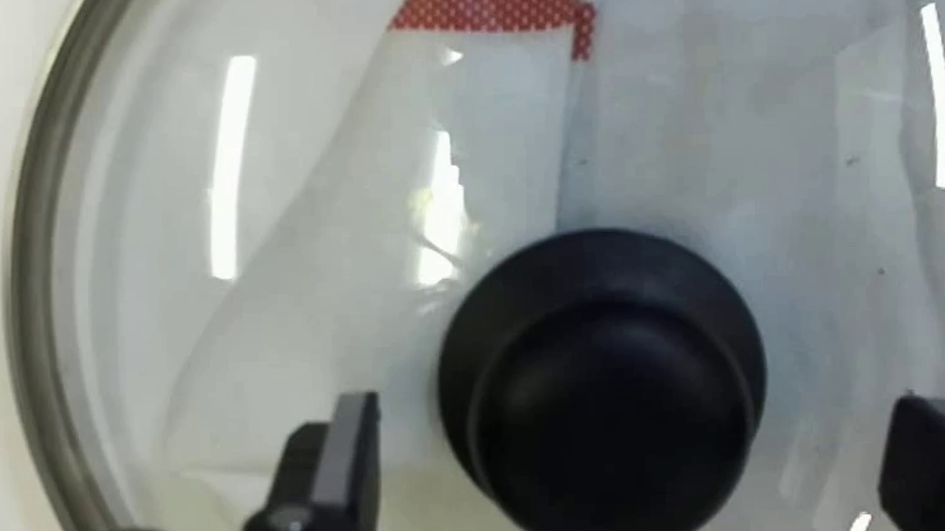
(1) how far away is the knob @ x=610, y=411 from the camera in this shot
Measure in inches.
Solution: 7.0 inches.
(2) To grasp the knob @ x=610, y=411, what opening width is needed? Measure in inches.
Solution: 2.6 inches.
